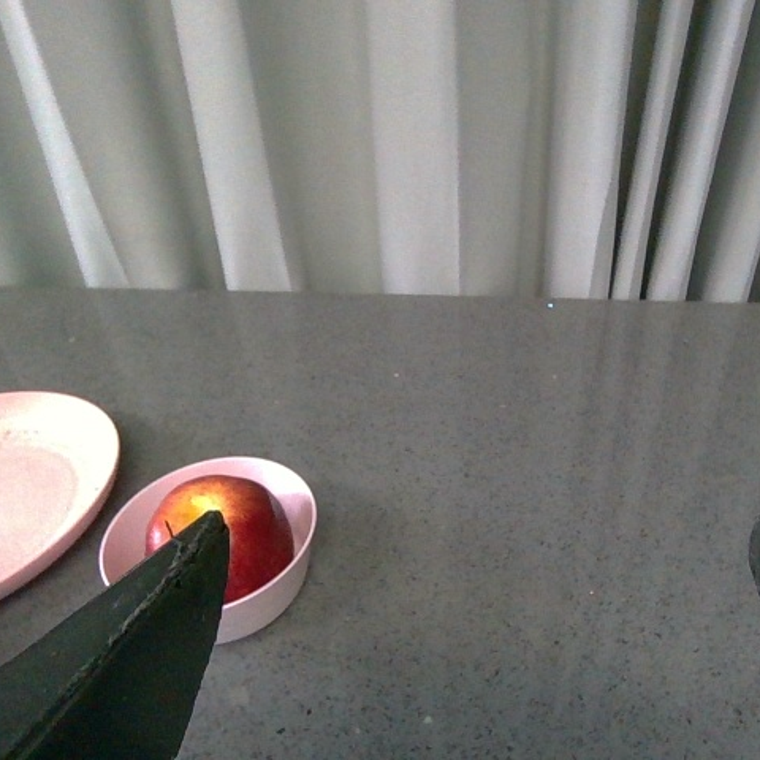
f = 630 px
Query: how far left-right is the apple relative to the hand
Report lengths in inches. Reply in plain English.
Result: Best guess: 4.3 in to the left.
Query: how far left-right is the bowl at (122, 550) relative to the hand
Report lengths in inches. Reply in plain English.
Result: Best guess: 7.5 in to the left.
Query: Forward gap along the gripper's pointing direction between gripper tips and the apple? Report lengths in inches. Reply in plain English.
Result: It's 7.3 in.
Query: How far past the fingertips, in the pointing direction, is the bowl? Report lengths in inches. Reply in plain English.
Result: Approx. 7.5 in.
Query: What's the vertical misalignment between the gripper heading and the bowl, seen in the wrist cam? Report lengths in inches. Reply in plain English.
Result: Should be 7.7 in down.
